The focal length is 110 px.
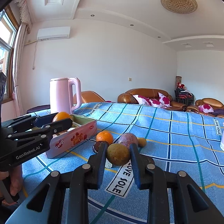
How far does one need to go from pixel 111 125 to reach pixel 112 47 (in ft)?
8.942

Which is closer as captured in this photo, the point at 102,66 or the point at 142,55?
the point at 102,66

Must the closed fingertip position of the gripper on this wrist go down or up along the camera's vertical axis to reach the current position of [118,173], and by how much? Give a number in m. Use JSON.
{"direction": "down", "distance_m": 0.073}

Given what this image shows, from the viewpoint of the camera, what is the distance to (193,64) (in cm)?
296.8

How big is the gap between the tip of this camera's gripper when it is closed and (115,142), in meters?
0.171

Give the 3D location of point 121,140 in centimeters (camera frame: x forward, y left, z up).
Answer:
(23.7, -2.1, -6.5)

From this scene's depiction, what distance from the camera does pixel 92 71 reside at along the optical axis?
240.4 cm

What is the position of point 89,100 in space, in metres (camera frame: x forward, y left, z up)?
(1.338, 0.291, 0.144)

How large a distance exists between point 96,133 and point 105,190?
0.757ft

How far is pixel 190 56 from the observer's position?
300.7 centimetres

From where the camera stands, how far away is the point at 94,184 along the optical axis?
0.062 meters

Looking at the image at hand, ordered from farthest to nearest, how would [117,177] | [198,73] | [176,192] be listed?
[198,73], [117,177], [176,192]

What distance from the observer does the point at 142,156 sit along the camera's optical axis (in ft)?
0.287

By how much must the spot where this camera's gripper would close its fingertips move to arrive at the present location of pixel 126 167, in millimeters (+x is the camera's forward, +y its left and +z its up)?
(66, -20, -68)

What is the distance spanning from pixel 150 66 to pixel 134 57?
2.297ft

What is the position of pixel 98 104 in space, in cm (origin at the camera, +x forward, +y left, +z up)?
(60.2, 7.8, 4.4)

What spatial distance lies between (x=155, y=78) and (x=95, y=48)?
219.8 centimetres

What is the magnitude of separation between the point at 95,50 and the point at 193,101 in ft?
12.443

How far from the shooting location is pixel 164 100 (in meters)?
2.833

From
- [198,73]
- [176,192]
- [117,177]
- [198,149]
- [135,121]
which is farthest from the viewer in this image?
[198,73]

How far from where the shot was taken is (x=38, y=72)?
6.061 feet

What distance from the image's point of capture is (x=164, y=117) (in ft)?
1.350

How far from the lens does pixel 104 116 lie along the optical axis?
1.663 ft

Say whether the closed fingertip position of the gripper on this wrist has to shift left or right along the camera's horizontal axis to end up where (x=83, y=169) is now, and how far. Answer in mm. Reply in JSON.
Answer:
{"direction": "left", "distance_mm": 30}

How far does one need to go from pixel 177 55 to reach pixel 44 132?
17.121ft

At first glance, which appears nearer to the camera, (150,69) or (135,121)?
(135,121)

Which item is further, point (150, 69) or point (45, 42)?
point (150, 69)
